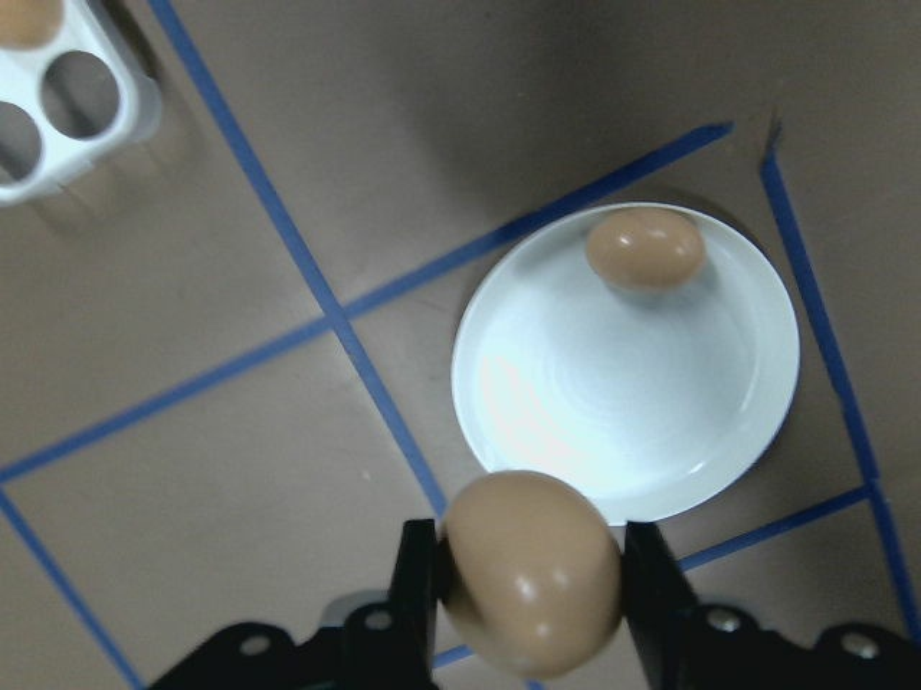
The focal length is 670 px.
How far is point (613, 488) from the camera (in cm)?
37.6
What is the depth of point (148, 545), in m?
0.395
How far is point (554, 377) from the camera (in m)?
0.359
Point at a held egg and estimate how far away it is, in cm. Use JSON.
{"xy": [531, 571], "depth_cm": 13.6}
